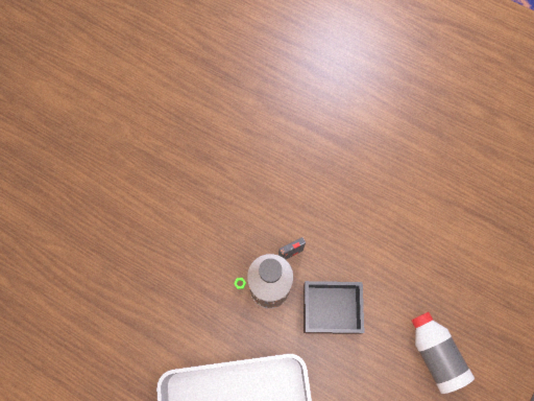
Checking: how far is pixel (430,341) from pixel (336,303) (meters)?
approx. 0.15 m
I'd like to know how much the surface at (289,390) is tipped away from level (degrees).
approx. 0 degrees
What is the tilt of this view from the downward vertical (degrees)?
approx. 17 degrees
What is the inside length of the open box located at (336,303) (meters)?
approx. 0.08 m
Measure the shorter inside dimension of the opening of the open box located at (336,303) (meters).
approx. 0.07 m
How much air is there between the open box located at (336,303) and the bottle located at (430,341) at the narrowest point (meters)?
approx. 0.07 m
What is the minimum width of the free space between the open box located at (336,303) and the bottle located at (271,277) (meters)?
approx. 0.02 m
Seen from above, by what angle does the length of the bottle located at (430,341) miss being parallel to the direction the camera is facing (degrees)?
approx. 25 degrees
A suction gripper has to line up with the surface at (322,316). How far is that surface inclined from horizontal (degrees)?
approx. 0 degrees
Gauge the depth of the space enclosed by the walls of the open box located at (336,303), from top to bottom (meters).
approx. 0.04 m
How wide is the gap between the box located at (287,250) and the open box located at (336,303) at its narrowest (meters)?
approx. 0.05 m
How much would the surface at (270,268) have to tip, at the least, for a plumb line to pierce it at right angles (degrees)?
approx. 0 degrees
